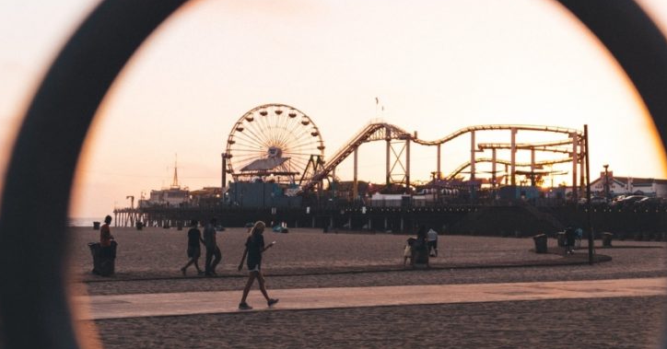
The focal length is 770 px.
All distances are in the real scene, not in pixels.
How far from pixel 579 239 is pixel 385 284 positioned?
80.2 ft

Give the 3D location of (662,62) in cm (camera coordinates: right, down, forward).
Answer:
(100, -34, 230)

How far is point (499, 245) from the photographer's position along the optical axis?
124 feet

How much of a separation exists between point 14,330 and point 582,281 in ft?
50.3

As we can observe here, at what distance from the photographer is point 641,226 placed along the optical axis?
169 ft

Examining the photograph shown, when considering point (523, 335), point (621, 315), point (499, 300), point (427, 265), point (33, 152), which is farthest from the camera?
point (427, 265)

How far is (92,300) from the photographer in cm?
1269

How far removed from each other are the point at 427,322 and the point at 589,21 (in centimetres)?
776

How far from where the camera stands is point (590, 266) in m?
21.9

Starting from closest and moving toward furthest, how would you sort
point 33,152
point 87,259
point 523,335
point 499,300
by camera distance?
point 33,152
point 523,335
point 499,300
point 87,259

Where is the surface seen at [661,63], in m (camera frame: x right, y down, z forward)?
(0.99, -0.34, 2.30)

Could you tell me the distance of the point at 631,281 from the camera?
1608 cm

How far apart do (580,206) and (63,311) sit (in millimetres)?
58693

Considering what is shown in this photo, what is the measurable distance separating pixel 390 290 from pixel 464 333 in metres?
5.35

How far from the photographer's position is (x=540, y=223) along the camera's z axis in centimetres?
5496

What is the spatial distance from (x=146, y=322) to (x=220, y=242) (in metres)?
33.5

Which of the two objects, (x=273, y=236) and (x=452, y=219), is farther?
(x=452, y=219)

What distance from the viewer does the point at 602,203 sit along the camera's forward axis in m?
62.2

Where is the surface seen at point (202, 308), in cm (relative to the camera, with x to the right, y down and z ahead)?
(-193, 198, 1151)

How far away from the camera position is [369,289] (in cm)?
1438

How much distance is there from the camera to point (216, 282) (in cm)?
1668

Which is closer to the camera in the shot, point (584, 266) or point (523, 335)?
point (523, 335)

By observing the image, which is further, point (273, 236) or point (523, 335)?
point (273, 236)
